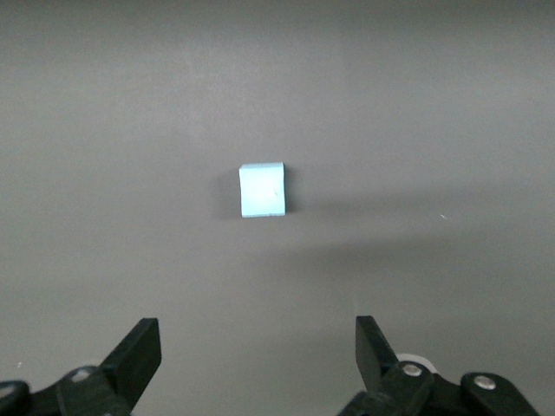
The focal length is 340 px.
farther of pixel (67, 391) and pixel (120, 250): pixel (120, 250)
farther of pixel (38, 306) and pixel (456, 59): pixel (38, 306)
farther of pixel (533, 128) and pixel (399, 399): pixel (533, 128)
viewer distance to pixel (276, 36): 45.0 centimetres
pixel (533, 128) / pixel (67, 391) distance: 58.8 centimetres
